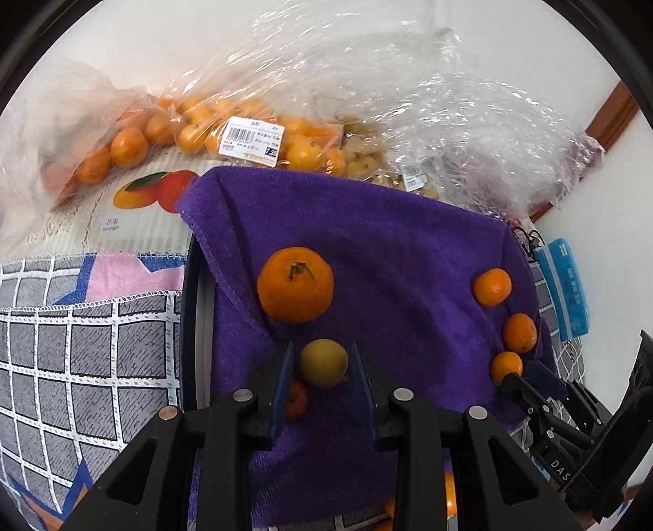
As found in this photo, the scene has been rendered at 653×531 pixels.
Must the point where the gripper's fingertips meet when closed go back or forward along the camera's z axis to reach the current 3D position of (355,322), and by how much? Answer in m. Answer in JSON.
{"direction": "forward", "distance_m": 0.032}

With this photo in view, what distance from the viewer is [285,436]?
119mm

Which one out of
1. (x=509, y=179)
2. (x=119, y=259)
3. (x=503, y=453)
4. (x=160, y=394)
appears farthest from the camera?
(x=509, y=179)

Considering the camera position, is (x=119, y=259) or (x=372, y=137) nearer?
(x=119, y=259)

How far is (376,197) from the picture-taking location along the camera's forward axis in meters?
0.186

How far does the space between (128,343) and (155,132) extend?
19.4 cm

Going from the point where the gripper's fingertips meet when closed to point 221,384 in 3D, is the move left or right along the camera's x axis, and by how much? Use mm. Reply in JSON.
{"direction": "left", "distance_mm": 54}

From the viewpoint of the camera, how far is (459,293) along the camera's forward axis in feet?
0.663

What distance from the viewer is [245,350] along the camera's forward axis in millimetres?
131

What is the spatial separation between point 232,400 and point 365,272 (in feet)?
0.434

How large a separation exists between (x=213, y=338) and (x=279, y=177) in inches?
4.41

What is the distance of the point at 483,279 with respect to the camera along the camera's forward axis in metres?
0.196

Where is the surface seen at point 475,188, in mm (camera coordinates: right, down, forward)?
(171, -107, 228)

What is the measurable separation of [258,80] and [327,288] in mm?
186

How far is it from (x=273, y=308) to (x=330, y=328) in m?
0.043

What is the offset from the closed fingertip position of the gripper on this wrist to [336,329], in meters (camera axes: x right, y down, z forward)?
(0.009, -0.006, 0.027)

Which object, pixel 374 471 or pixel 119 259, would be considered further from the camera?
pixel 119 259

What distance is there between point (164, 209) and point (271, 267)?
0.112 metres

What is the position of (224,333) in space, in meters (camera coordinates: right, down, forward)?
(-0.054, 0.027, 0.131)

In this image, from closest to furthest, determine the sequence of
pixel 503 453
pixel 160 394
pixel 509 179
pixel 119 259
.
pixel 503 453
pixel 160 394
pixel 119 259
pixel 509 179

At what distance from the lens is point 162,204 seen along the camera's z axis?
6.32 inches

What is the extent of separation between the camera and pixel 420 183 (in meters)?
0.224

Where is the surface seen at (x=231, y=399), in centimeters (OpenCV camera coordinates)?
(-3.0, 3.8, 7.2)

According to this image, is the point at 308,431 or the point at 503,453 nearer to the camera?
the point at 503,453

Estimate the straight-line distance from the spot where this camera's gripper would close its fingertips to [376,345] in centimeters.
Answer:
4.7

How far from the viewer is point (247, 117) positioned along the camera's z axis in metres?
0.176

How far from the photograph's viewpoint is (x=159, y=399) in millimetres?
106
